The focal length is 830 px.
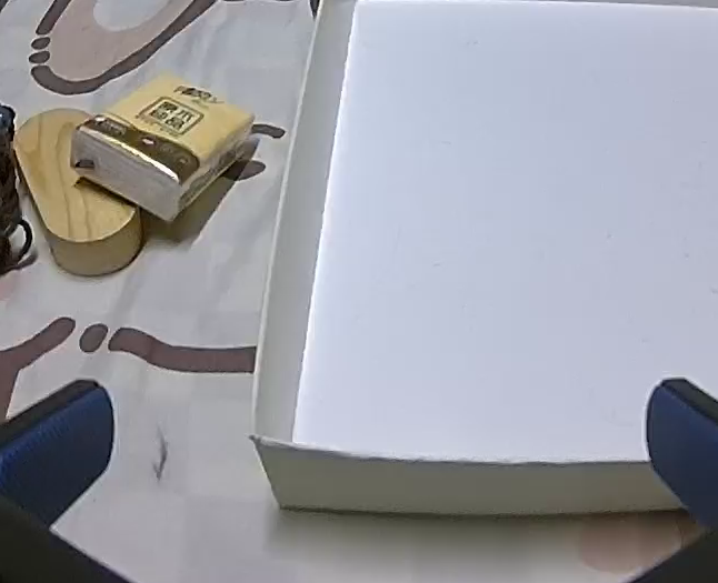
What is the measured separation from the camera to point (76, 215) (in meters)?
0.329

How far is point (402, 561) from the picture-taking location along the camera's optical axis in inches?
10.05

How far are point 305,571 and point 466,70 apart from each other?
0.847ft

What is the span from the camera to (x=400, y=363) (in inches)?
11.75

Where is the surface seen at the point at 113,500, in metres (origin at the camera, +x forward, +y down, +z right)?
(0.270, 0.073, -0.084)

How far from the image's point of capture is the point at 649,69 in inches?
15.53

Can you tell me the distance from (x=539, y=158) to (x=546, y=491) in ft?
0.566

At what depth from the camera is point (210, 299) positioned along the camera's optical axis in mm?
325

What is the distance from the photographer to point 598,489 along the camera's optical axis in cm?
23.8

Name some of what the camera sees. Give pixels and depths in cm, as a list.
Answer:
- tray [615, 179]: 35.0 cm

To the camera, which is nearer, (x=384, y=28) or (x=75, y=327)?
(x=75, y=327)

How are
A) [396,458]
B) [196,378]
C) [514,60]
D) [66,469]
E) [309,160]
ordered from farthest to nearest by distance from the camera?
[514,60]
[309,160]
[196,378]
[396,458]
[66,469]

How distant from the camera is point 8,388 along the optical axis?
0.296 meters

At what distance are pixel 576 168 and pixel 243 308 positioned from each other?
0.158m

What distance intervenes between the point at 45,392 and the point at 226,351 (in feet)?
0.236

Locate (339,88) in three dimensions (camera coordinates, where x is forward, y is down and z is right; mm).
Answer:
(388, -97, -10)

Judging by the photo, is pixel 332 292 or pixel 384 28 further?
pixel 384 28

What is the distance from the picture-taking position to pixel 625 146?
36.3cm
